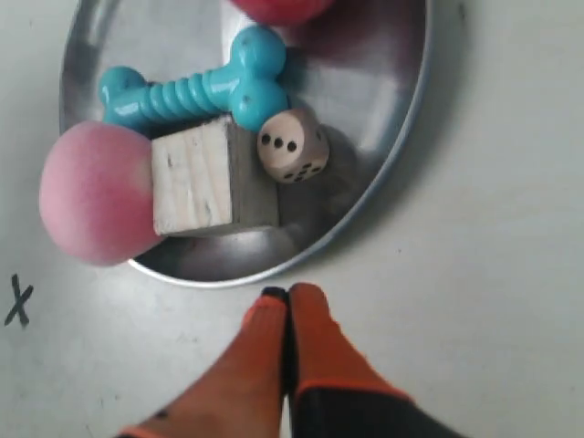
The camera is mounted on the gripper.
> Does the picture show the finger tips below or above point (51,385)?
above
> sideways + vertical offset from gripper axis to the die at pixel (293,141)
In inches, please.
0.1 in right; 0.8 in up
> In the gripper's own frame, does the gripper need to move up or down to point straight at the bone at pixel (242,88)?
up
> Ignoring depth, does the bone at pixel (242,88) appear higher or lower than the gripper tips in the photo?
higher
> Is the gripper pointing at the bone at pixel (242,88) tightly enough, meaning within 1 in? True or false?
false
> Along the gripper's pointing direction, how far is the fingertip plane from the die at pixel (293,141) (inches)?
4.8 in
